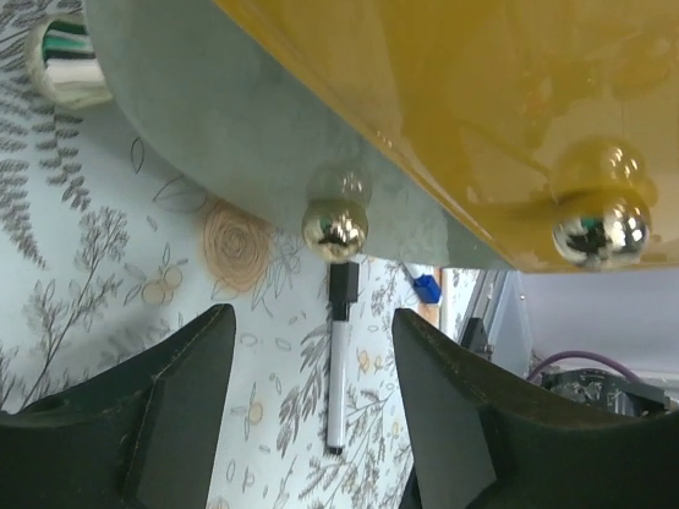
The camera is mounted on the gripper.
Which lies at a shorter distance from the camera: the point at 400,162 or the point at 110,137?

I'd say the point at 400,162.

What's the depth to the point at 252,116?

Close to 11.2 centimeters.

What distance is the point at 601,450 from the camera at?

Looks like 4.6 centimeters.

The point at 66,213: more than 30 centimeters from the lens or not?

No.

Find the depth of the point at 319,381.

Estimated at 25.5 centimeters.

